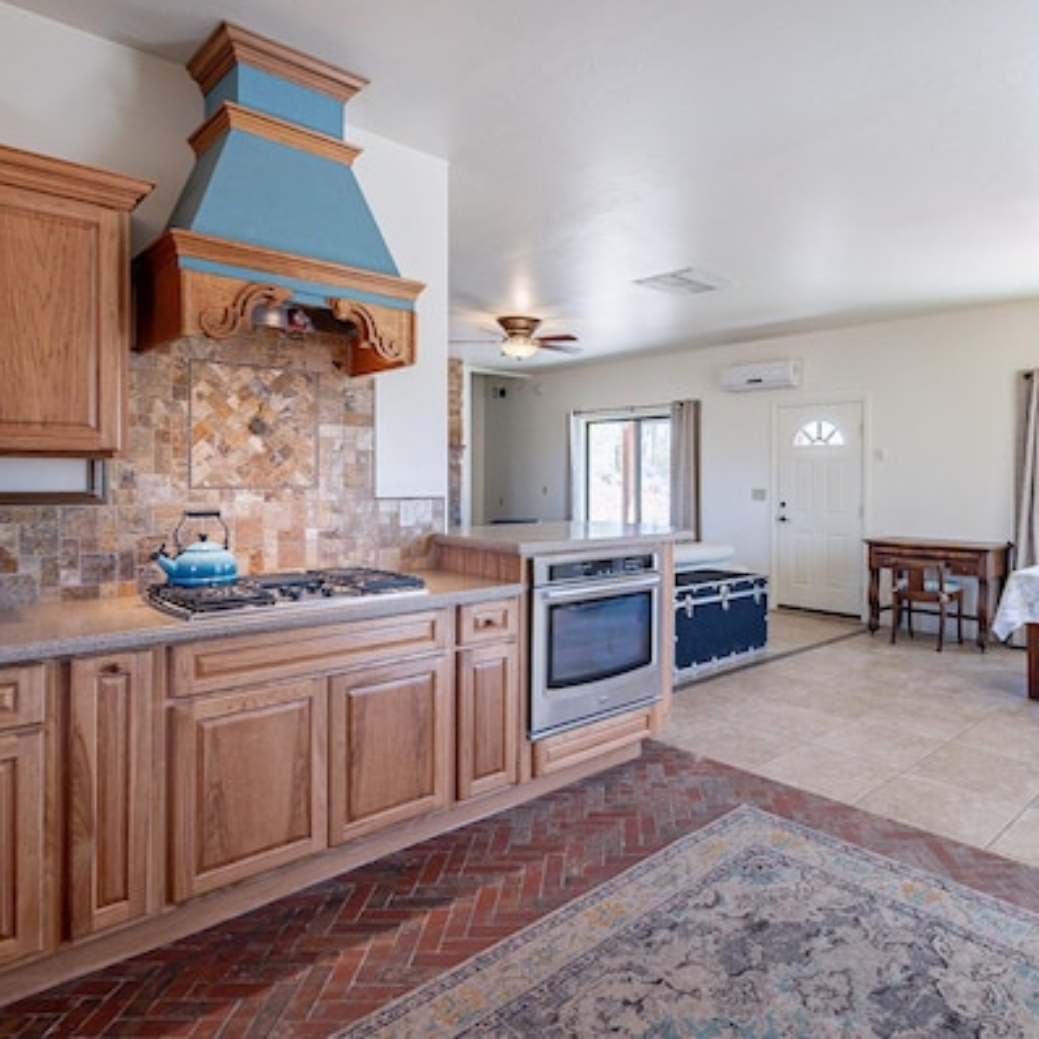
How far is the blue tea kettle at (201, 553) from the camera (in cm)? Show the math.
Opposite edges: (152, 558), (237, 558)
True span ≈ 27.8 cm
Span in pixels = 237 - 152 = 85 px
Focal length ≈ 740 px
Distance from the camera = focal length * true span / span in pixels = 740 * 27.8 / 85 = 242.0 cm
